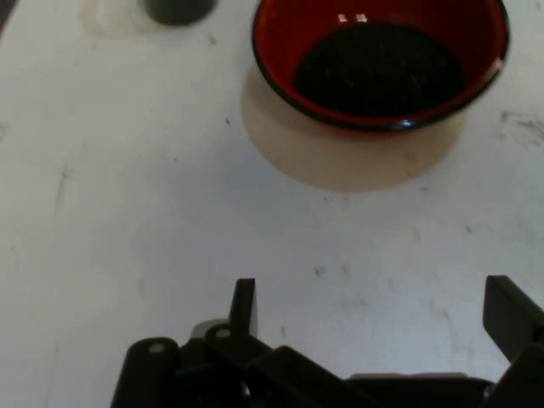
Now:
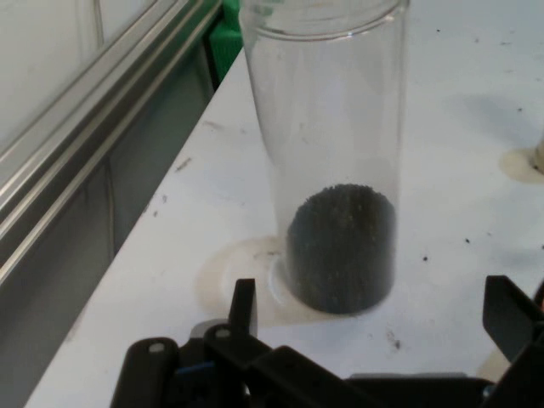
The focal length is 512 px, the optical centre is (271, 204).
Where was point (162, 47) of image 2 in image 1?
out of view
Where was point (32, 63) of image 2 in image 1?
out of view
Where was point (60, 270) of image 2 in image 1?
out of view
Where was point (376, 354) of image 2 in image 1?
[196, 43]
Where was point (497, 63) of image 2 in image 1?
out of view
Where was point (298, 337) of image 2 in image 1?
[147, 37]
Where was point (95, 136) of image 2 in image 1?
out of view
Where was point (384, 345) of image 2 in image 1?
[202, 38]
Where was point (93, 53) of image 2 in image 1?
out of view
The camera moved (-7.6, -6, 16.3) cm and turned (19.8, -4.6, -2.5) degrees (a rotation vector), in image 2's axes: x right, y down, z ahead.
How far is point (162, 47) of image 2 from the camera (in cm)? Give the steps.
Match in image 1: out of view, so can't triangulate
Depth by eye ≈ 61.8 cm
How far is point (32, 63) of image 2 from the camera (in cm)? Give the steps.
Match in image 1: out of view, so can't triangulate
Depth by eye ≈ 51.8 cm
